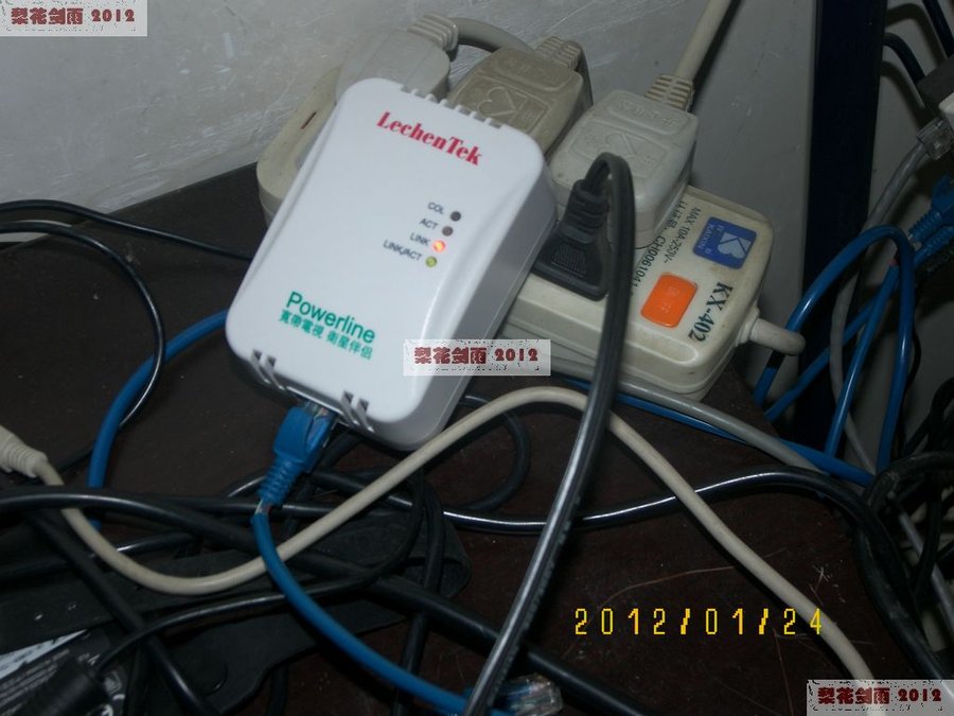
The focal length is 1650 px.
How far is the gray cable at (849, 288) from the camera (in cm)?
67.7
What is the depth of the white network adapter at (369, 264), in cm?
50.5
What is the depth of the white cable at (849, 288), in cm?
67.7
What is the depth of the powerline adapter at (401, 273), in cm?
50.5
